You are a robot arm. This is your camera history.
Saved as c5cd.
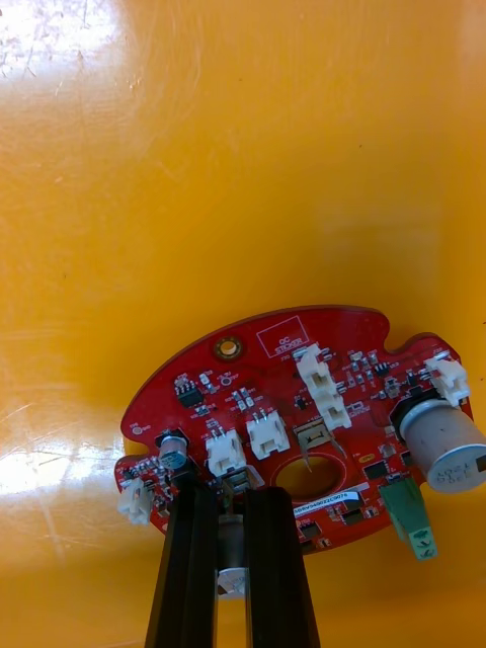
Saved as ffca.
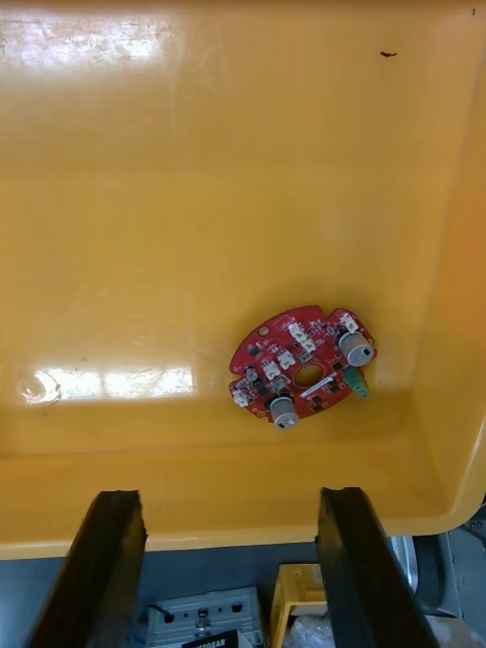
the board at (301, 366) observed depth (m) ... 0.248
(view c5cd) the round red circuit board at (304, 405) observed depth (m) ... 0.095
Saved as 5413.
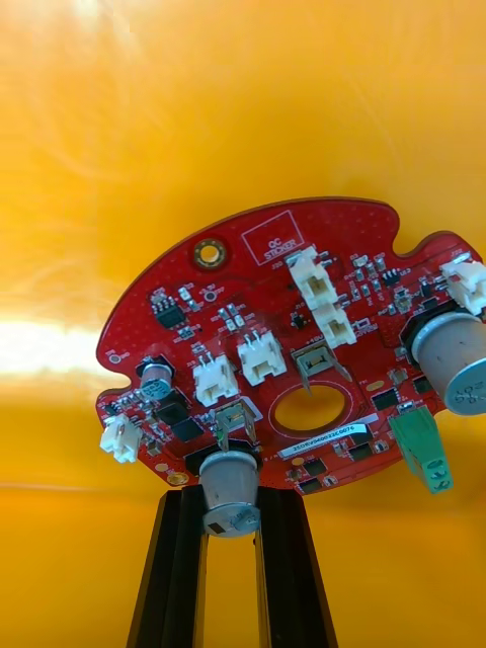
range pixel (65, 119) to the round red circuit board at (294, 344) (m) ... 0.073
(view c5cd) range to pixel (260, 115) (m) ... 0.083
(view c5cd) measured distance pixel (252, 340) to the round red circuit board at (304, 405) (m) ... 0.021
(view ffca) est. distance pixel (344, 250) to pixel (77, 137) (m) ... 0.152
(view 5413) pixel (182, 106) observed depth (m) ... 0.086
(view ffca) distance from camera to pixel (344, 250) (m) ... 0.227
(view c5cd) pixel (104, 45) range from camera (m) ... 0.076
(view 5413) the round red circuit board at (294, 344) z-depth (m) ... 0.098
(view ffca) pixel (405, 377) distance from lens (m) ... 0.270
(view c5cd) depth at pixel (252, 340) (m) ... 0.089
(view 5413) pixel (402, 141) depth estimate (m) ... 0.092
